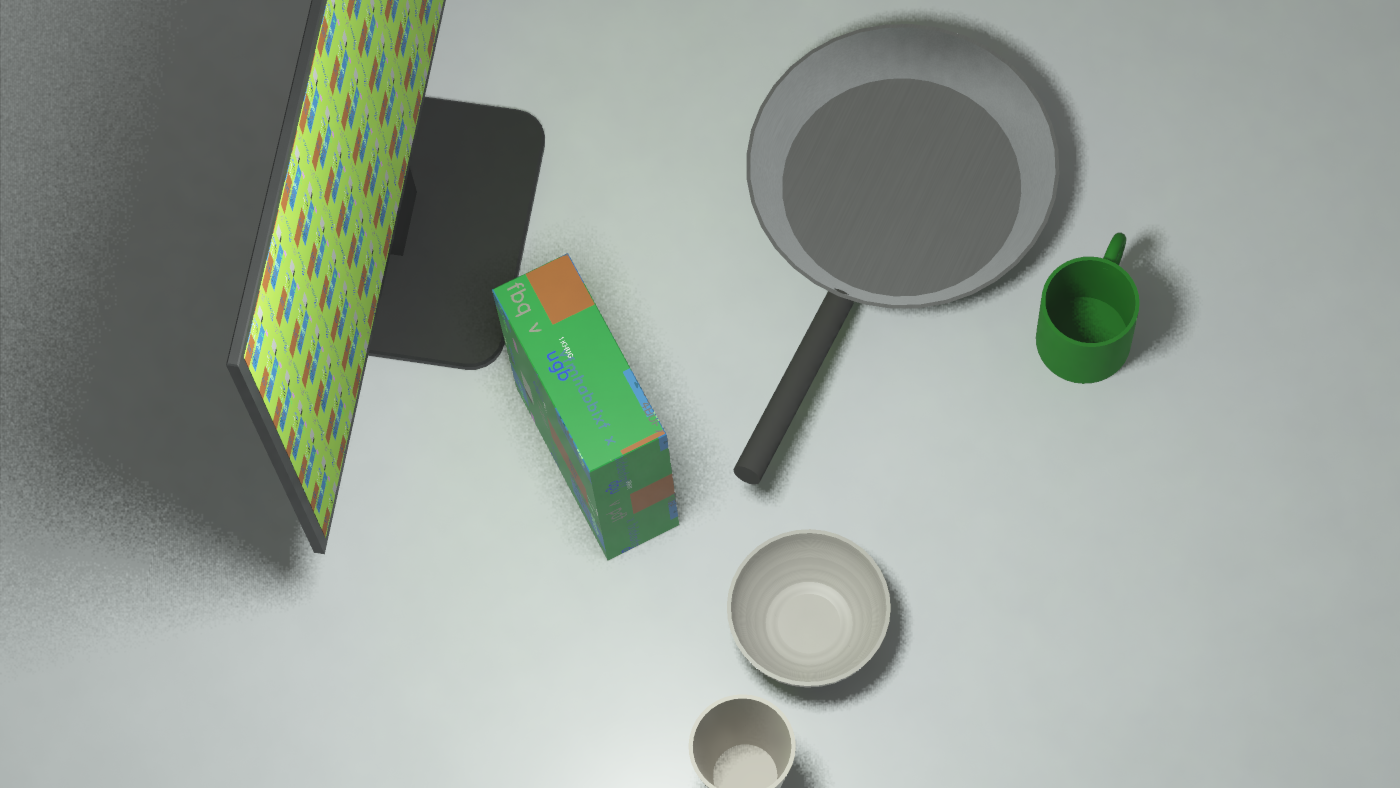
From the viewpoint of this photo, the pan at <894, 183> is 2.62 metres away.
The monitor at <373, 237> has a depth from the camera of 2.44 metres.
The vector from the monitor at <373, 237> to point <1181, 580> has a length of 0.65 metres.
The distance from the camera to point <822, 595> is 2.51 metres.
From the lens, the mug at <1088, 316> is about 2.58 metres away.
